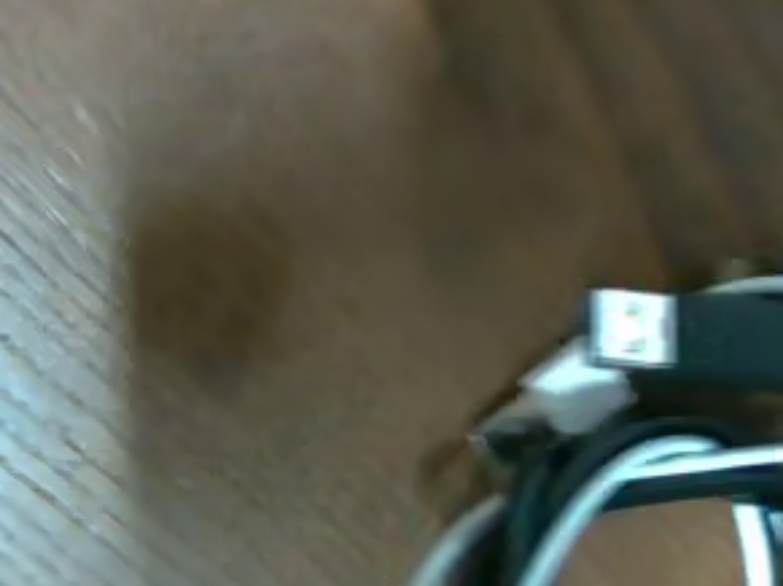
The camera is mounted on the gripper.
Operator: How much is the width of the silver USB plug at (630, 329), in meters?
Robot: 0.014 meters wide.
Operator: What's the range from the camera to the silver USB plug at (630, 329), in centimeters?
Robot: About 14.0 centimeters from the camera.
